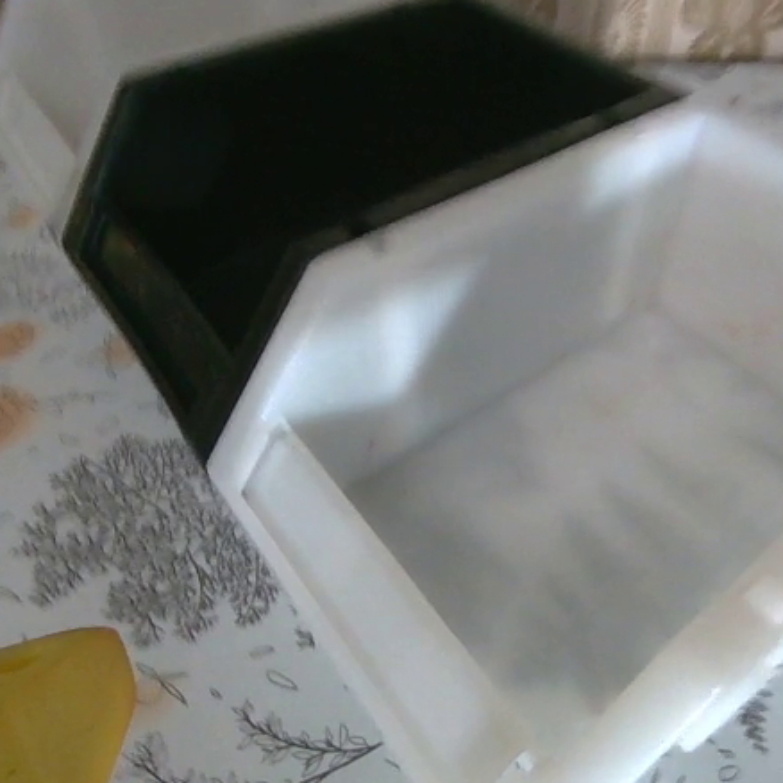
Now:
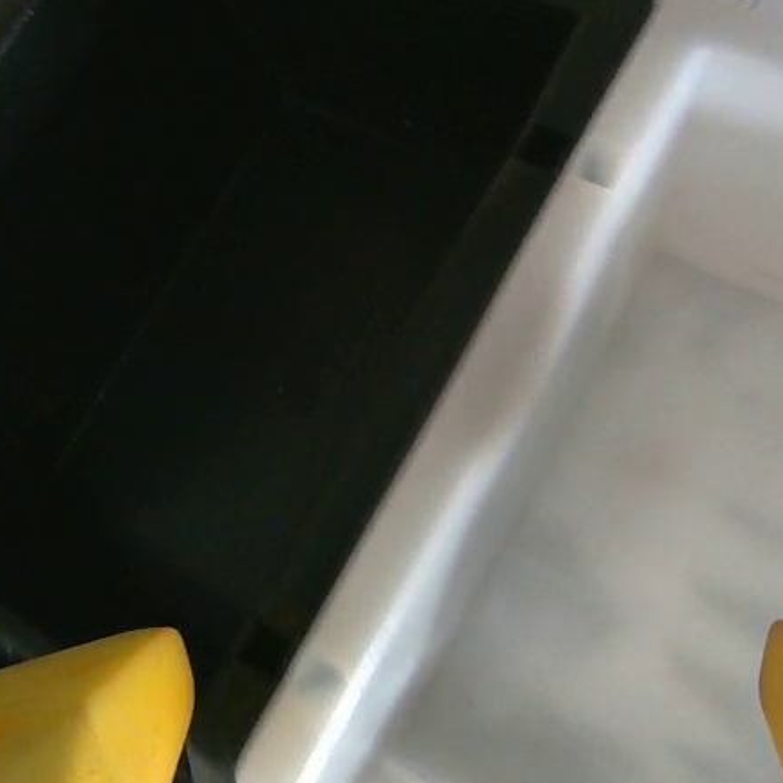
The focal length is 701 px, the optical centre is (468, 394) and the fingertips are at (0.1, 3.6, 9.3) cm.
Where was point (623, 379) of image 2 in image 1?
[603, 358]
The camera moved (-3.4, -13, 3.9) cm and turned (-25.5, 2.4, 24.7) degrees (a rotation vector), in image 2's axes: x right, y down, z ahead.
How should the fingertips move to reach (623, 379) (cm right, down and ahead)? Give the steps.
Match in image 1: (603, 358)
Lens distortion: small
Without the rotation = (603, 358) rotated by (25.5, -2.4, -24.7) degrees = (486, -32)
Shift in y = -32 - 379 = -411 px
Pixels from centre = -32 - 394 = -426 px
Depth = (focal length * move down - pixels from centre * move ahead) / shift = (701 * (-13) - (-426) * 3.9) / (-411) = (-9113 - (-1661.4)) / (-411) = -7451.6 / (-411) = 18.1 cm
Right of the camera = (x - centre x) * depth / focal length = (623 - 468) * 18.1 / 701 = 4.0 cm
Down from the camera = (y - centre y) * depth / focal length = (379 - 394) * 18.1 / 701 = -0.4 cm
From the fingertips = (right, down, depth) - fingertips = (4.0, -0.4, 18.1) - (0.1, 3.6, 9.3) = (3.9, -4.0, 8.8) cm
Between the fingers? no
